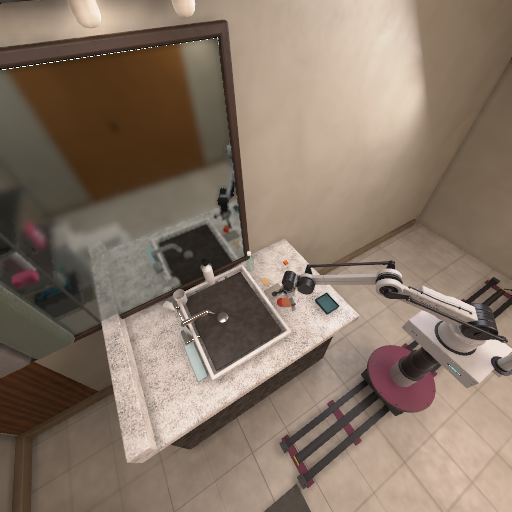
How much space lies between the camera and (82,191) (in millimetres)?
978

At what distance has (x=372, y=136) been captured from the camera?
1.768 metres

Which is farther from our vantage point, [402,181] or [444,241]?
[444,241]

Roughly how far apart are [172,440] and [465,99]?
323.4 centimetres

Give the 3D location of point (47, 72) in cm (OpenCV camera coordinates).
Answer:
(-61.9, -54.5, 72.8)

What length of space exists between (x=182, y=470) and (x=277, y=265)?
162.8 centimetres

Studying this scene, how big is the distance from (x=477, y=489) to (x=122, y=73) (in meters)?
3.009

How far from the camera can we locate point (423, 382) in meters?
1.837

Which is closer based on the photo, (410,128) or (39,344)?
(39,344)

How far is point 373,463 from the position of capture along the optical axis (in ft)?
5.724

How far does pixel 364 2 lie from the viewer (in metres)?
1.133

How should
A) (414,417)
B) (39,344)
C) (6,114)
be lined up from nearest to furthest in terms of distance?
1. (6,114)
2. (39,344)
3. (414,417)

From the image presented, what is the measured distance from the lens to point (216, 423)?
67.52 inches

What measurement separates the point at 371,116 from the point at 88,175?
5.545 ft

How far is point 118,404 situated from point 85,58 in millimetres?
1394

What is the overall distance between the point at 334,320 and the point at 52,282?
1.524 m

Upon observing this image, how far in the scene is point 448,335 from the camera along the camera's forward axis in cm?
123.0

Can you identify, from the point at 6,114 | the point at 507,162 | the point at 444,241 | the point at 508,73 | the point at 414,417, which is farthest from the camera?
the point at 444,241

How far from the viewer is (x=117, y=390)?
1.221 m

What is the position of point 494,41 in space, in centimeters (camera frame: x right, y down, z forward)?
(174.1, -156.6, 179.0)

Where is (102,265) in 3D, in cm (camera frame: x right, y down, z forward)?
(-77.4, 4.8, 123.7)

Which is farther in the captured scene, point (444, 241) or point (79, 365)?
point (444, 241)

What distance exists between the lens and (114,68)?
797 mm
